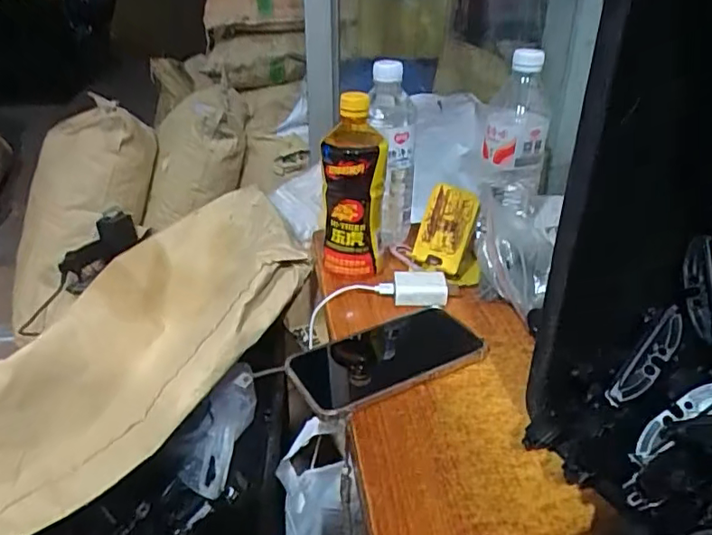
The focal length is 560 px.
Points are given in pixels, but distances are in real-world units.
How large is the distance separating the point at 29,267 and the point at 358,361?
1096 mm

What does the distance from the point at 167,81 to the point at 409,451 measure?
7.027ft

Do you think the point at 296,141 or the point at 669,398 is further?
the point at 296,141

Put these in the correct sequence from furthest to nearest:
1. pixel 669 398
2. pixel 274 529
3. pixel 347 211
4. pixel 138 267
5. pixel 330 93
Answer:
pixel 330 93 → pixel 138 267 → pixel 274 529 → pixel 347 211 → pixel 669 398

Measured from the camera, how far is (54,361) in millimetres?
750

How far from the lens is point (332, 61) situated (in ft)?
4.17

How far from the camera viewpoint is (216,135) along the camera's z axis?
1.35 m

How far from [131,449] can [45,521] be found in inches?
4.63

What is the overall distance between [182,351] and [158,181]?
784mm

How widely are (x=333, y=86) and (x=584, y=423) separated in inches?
42.74

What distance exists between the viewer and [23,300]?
4.467ft

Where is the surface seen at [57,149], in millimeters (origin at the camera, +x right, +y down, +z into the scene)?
(-748, -295, 1402)

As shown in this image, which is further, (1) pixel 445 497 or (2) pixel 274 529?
(2) pixel 274 529

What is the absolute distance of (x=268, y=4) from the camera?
186.4 cm

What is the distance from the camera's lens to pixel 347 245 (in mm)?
601

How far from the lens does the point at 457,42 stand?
1.75m

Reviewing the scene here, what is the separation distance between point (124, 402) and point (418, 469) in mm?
512

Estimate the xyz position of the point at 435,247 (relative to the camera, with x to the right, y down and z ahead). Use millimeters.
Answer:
(87, -22, 614)

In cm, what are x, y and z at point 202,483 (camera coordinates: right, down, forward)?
(-20.9, 29.4, 76.4)

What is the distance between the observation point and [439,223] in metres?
0.61

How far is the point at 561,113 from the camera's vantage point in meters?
0.60

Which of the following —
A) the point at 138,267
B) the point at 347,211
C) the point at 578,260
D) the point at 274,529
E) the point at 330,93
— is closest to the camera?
the point at 578,260
